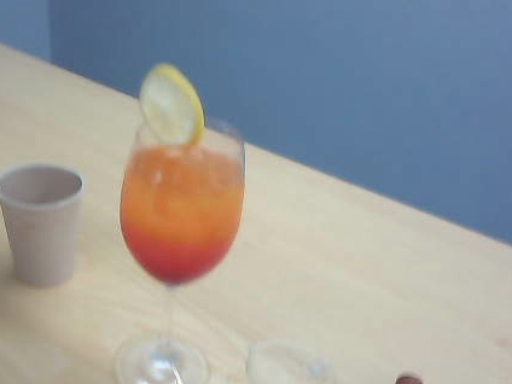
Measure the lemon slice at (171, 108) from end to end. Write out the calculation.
Physical size ≈ 4.8 cm
Edges: (157, 64), (183, 142)
Size in pixels = √((183 - 157)² + (142 - 64)²) = 82 px
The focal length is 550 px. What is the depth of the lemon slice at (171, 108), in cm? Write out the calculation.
Distance = focal length × physical size / size in pixels = 550 × 4.8 / 82 = 32.2 cm
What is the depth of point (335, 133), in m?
1.400
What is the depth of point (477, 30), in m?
1.125
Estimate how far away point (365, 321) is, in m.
0.512
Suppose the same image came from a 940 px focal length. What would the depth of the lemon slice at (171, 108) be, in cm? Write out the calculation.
Distance = focal length × physical size / size in pixels = 940 × 4.8 / 82 = 55.0 cm
